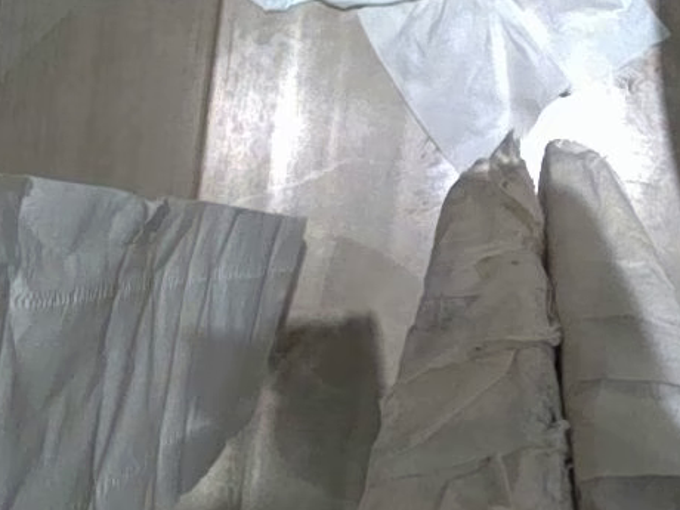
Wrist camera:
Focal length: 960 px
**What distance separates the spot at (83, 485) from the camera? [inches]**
10.1 inches

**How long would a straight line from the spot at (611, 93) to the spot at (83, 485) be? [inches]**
18.6 inches

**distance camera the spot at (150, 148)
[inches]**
21.5 inches

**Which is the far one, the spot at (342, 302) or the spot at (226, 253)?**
The spot at (342, 302)

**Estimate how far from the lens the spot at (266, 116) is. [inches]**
25.3 inches

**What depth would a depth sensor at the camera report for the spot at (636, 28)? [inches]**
24.3 inches

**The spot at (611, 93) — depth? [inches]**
24.5 inches

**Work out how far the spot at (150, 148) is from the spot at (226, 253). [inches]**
7.9 inches

